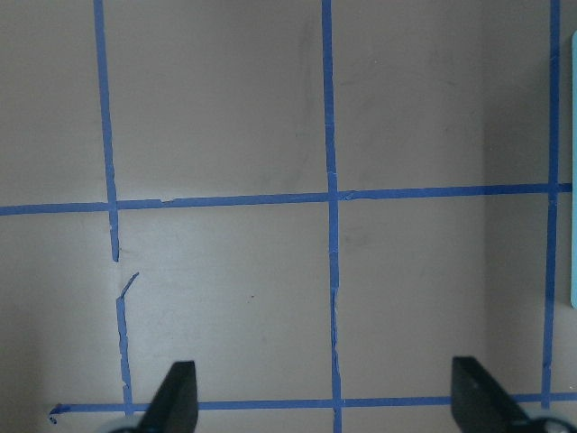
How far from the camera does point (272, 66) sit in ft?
1.468

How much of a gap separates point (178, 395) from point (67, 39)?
18.10 inches

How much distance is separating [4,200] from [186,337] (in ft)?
0.851

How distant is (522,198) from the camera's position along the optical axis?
45.5 cm

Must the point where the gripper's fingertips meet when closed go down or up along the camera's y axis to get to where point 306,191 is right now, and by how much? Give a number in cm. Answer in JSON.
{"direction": "up", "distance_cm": 8.4}

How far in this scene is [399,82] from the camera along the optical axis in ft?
1.461

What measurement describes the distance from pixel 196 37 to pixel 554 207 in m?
0.430

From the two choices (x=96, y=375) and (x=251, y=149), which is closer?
(x=251, y=149)

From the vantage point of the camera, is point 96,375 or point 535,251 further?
point 96,375

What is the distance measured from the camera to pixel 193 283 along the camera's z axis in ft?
1.563

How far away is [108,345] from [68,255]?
11.4 centimetres

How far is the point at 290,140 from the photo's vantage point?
17.93 inches

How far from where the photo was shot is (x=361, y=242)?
0.466 m

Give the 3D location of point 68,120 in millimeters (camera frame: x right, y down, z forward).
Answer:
(-250, -103, 459)

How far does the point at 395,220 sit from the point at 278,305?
0.536 ft

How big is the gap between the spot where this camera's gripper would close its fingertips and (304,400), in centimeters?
36.5

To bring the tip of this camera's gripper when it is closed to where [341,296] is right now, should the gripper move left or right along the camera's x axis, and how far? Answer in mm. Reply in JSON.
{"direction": "right", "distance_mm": 43}

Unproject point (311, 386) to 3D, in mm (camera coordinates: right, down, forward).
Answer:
(20, 202, 486)

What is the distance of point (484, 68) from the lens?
0.441 m

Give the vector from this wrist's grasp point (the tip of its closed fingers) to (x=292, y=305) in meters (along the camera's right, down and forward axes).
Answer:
(-0.012, 0.045, 0.316)

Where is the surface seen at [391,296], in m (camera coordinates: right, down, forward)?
(0.111, 0.094, 0.471)

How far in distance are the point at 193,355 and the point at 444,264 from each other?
0.307m

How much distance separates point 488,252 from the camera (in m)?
0.463

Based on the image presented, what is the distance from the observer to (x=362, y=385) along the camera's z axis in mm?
484

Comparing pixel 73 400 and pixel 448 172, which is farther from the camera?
pixel 73 400
